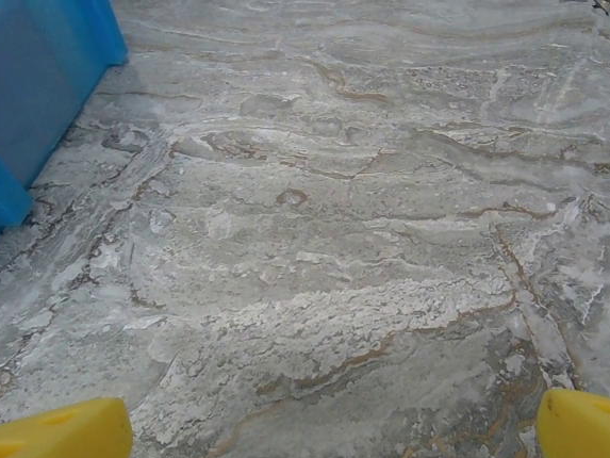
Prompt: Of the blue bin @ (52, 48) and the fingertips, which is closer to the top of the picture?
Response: The blue bin @ (52, 48).

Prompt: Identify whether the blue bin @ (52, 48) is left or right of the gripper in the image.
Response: Left.

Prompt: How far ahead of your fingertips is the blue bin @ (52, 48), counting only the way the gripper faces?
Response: ~0.166 m.

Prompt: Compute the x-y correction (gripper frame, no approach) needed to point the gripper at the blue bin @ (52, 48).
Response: 0.141 m left, 0.078 m up.

